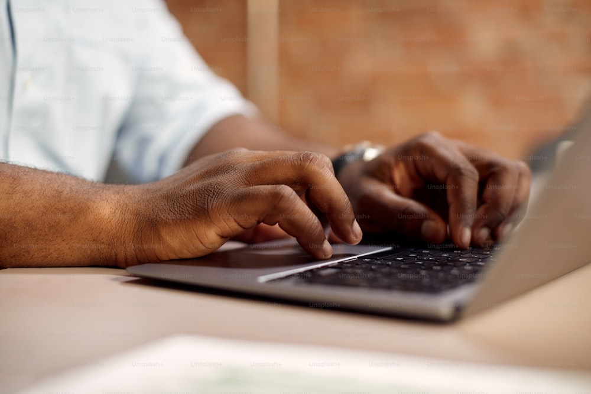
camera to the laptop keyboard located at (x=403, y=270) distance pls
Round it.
I'd say 46 centimetres.

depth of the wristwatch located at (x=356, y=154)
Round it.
74 centimetres, roughly.

